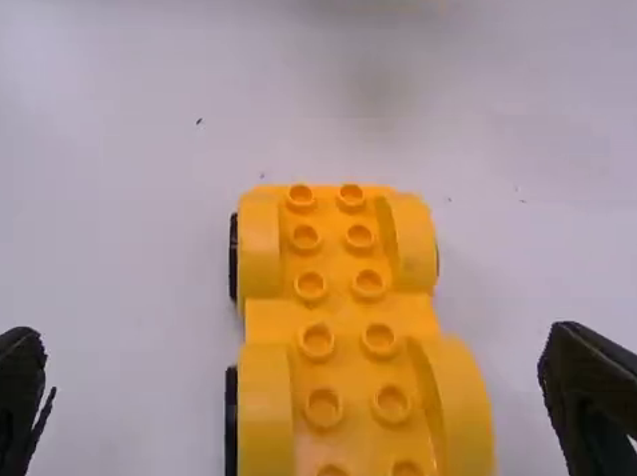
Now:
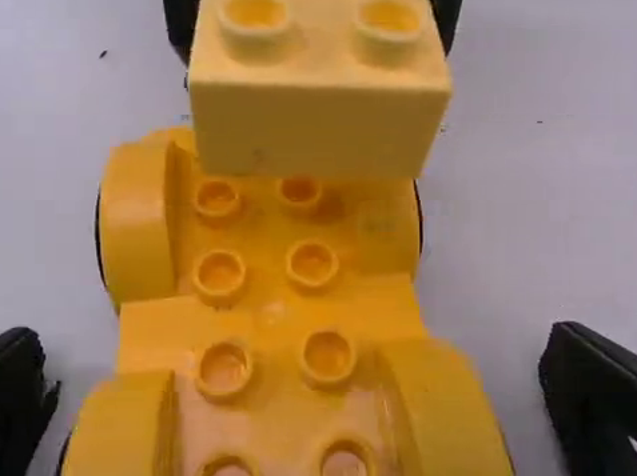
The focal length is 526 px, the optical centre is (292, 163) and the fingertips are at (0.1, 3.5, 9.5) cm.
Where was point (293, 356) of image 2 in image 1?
[358, 338]
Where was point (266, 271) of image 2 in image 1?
[339, 285]
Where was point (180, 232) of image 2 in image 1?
[284, 257]
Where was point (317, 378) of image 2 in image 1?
[374, 349]
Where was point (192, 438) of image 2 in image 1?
[301, 381]
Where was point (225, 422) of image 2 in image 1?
[320, 373]
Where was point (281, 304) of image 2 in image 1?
[349, 307]
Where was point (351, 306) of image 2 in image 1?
[393, 311]
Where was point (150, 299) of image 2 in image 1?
[266, 299]
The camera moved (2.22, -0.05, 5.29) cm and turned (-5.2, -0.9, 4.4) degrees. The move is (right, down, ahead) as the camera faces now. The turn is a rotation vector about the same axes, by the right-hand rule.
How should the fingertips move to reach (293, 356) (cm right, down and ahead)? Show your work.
Same point in image 1: (358, 338)
Lens distortion: small
Corrected for the turn = (358, 338) rotated by (5.2, 0.9, -4.4) degrees = (376, 281)
Disparity in x = 376 - 293 = 83 px
Pixels from centre = 376 - 292 = 84 px
Depth = (focal length * move right - pixels from centre * move ahead) / disparity = (526 * 2.22 - 84 * 5.29) / 83 = (1167.72 - 444.36) / 83 = 723.36 / 83 = 8.7 cm
Right of the camera = (x - centre x) * depth / focal length = (293 - 292) * 8.7 / 526 = 0.0 cm
Down from the camera = (y - centre y) * depth / focal length = (356 - 163) * 8.7 / 526 = 3.2 cm
From the fingertips = (right, down, depth) - fingertips = (0.0, 3.2, 8.7) - (0.1, 3.5, 9.5) = (-0.1, -0.3, -0.8) cm
If I closed now, would that point be between the fingertips? yes
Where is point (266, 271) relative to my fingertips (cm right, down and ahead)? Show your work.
Same point in image 1: (339, 285)
Lens distortion: small
Corrected for the turn = (339, 285) rotated by (5.2, 0.9, -4.4) degrees = (354, 232)
Disparity in x = 354 - 266 = 88 px
Pixels from centre = 354 - 292 = 62 px
Depth = (focal length * move right - pixels from centre * move ahead) / disparity = (526 * 2.22 - 62 * 5.29) / 88 = (1167.72 - 327.98) / 88 = 839.74 / 88 = 9.5 cm
Right of the camera = (x - centre x) * depth / focal length = (266 - 292) * 9.5 / 526 = -0.5 cm
Down from the camera = (y - centre y) * depth / focal length = (271 - 163) * 9.5 / 526 = 2.0 cm
From the fingertips = (right, down, depth) - fingertips = (-0.5, 2.0, 9.5) - (0.1, 3.5, 9.5) = (-0.6, -1.5, 0.0) cm
If I closed now, would that point be between the fingertips? maybe
